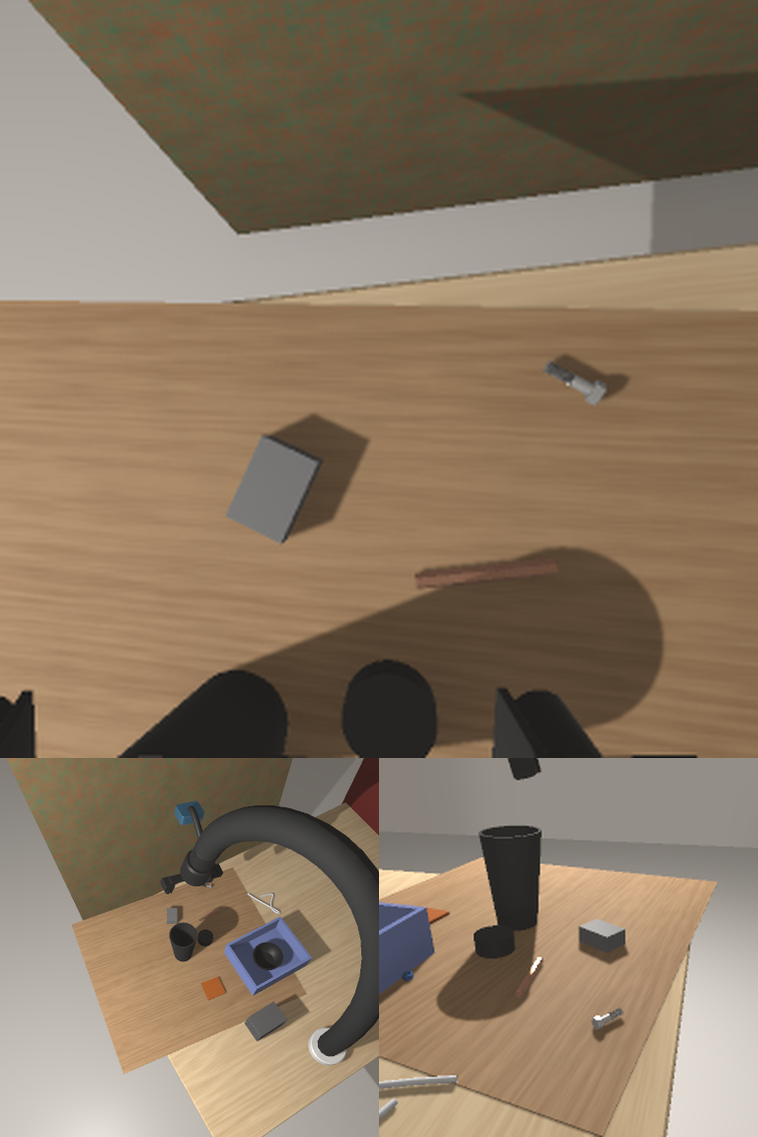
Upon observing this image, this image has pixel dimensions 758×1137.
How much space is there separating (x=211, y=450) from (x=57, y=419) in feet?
0.280

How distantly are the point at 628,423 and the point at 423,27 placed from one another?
0.498m

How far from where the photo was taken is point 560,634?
32.8cm

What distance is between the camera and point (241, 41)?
25.66 inches

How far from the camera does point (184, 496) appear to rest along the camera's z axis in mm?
338

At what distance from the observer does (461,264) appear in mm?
1246

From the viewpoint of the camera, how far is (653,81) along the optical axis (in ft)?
2.824

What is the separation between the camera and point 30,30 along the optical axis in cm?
130.5

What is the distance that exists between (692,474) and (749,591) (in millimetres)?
56

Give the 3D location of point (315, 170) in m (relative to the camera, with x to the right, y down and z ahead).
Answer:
(-0.095, -0.297, 1.003)

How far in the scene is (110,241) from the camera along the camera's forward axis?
4.176 ft

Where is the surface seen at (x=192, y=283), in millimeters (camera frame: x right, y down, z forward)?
(-349, -177, 1262)

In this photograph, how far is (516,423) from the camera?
1.098 feet

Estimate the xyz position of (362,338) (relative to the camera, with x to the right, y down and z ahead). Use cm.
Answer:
(-0.9, -1.9, 34.0)

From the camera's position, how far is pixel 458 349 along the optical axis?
338 millimetres
